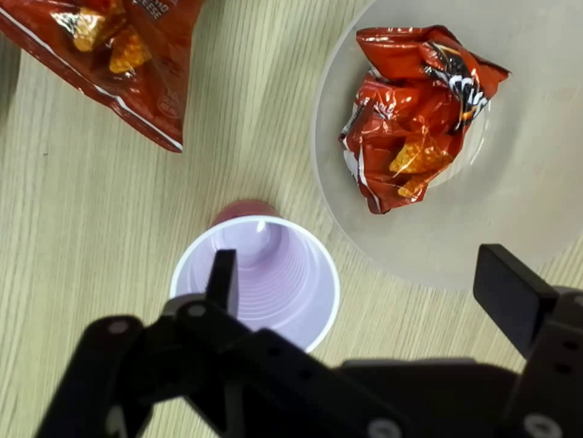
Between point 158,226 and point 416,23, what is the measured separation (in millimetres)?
244

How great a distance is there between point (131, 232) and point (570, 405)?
320 mm

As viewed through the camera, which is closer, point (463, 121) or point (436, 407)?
point (436, 407)

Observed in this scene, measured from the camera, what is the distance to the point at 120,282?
0.354 m

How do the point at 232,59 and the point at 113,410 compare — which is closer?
the point at 113,410

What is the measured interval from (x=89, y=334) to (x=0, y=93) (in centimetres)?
28.1

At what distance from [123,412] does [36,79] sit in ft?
0.981

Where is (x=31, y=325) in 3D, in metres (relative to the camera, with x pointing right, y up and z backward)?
(-0.212, -0.087, -0.355)

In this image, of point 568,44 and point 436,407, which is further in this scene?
point 568,44

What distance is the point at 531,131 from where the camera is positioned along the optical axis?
1.192 ft

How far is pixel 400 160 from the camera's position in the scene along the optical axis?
0.317m

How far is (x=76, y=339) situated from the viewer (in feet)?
1.190

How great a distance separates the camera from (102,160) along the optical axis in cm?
32.8

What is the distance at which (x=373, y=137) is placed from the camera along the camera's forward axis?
309mm

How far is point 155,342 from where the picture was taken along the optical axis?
4.35 inches

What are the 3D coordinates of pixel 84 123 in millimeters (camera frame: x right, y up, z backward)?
(-151, 69, -319)

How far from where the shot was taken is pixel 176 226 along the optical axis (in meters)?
0.348
